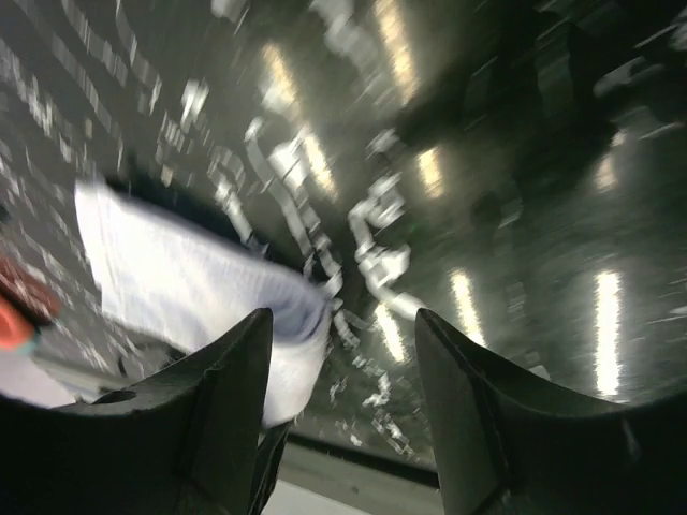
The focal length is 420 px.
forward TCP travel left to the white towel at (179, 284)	7.4 cm
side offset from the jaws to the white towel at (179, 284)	Left: 10.1 cm
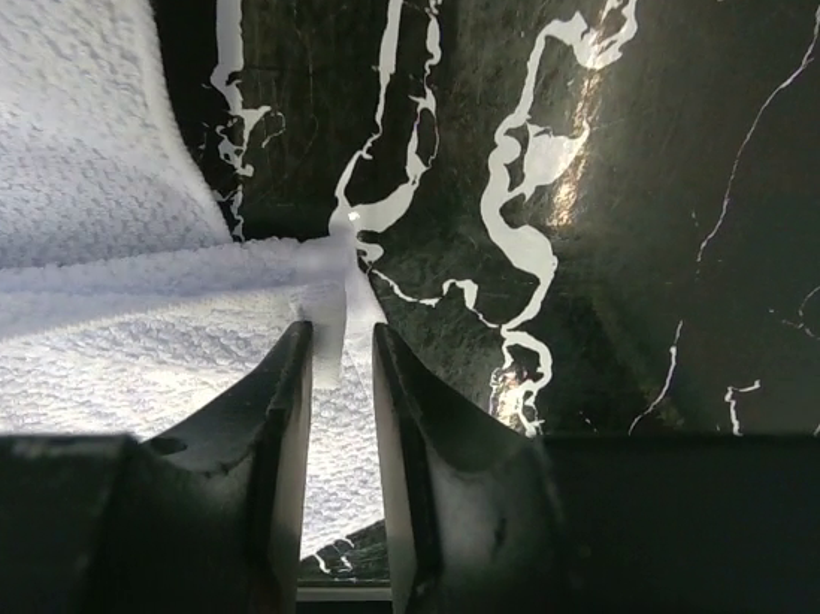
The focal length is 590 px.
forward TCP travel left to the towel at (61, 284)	1.5 cm
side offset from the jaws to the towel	Left: 7.5 cm
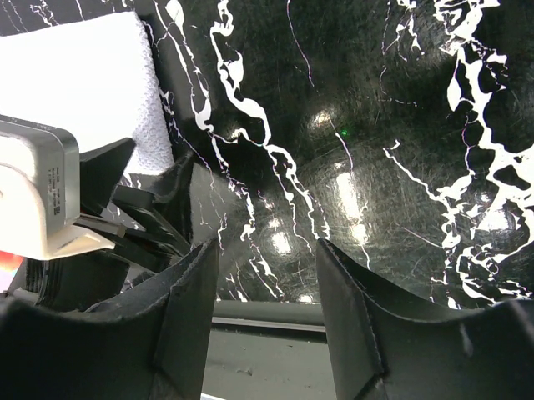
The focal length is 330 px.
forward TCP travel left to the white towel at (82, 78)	18.5 cm
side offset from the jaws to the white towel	Left: 16.2 cm
